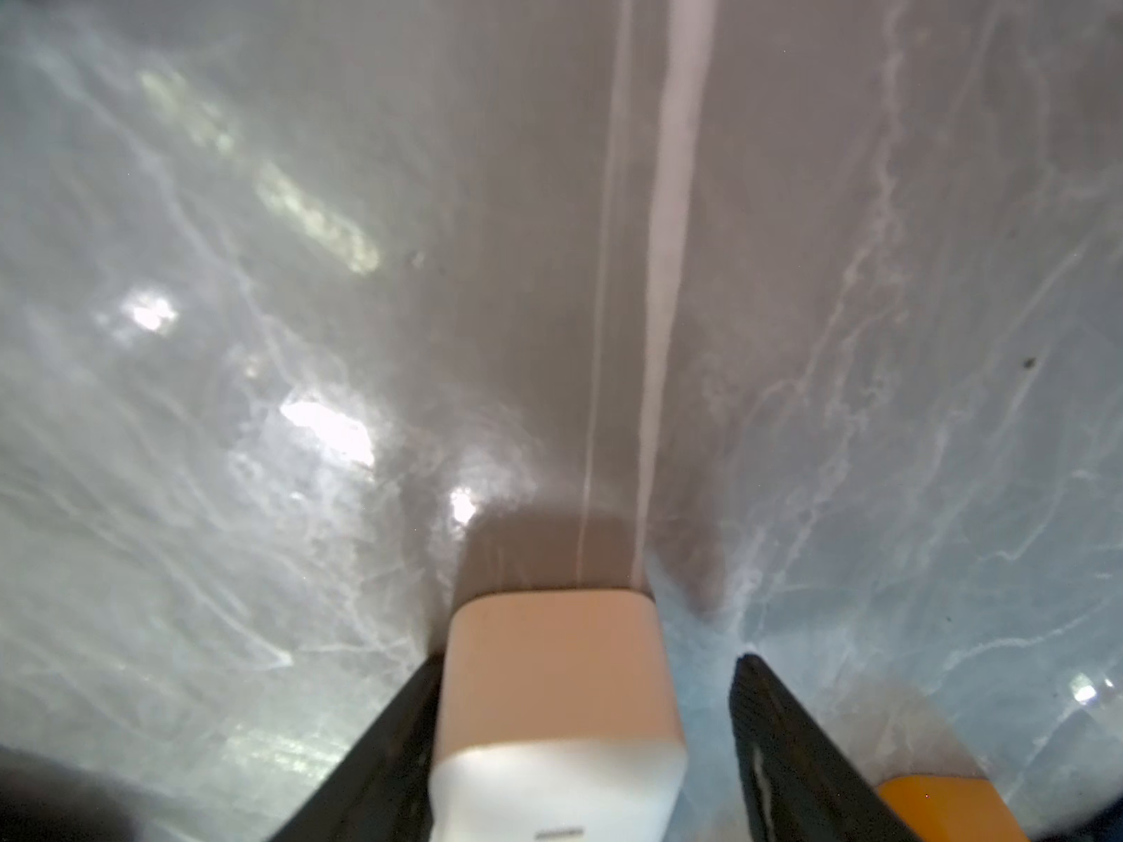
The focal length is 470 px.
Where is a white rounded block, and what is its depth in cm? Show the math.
Pixel: (562, 744)
Edge pixels: (439, 716), (678, 716)
Span in pixels = 678 − 439 = 239 px
Real span ≈ 3.7 cm
Distance from the camera = focal length × real span ÷ span in pixels = 470 × 3.7 ÷ 239 = 7.3 cm
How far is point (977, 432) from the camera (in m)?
0.08
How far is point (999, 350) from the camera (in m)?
0.07
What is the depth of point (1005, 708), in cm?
13.5
